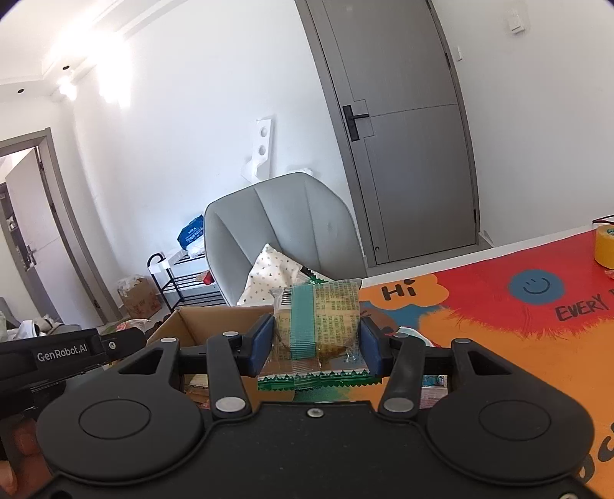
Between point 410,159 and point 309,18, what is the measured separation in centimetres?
112.8

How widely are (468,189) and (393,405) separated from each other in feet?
6.512

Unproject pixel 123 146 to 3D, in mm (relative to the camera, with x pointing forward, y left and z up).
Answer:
(1782, 1522, 843)

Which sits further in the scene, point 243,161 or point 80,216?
point 80,216

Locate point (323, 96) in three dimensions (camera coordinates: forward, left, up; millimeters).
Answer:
(1567, -45, 956)

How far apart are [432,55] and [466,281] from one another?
5.529ft

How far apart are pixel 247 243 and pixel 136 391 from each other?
2.649 feet

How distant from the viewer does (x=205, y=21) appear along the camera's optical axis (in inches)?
53.91

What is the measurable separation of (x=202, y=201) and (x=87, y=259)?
4.394 feet

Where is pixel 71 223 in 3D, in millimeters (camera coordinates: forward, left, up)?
(1853, 2181, 268)

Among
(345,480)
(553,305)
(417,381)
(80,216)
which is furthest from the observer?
(80,216)

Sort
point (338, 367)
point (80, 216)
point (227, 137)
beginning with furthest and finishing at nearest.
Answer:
1. point (80, 216)
2. point (227, 137)
3. point (338, 367)

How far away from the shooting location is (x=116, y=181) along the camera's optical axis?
1.912 metres

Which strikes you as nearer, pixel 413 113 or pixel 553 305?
pixel 553 305

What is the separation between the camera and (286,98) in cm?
158.7

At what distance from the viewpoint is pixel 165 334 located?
1.003 ft

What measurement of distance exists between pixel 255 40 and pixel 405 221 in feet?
5.150

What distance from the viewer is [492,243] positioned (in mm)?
1605

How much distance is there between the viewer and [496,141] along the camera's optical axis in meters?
1.223

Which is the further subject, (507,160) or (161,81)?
(161,81)

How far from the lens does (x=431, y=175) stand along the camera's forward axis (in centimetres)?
169.8

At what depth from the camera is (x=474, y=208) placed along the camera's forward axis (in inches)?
68.72

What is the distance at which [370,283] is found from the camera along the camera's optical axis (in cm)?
47.1
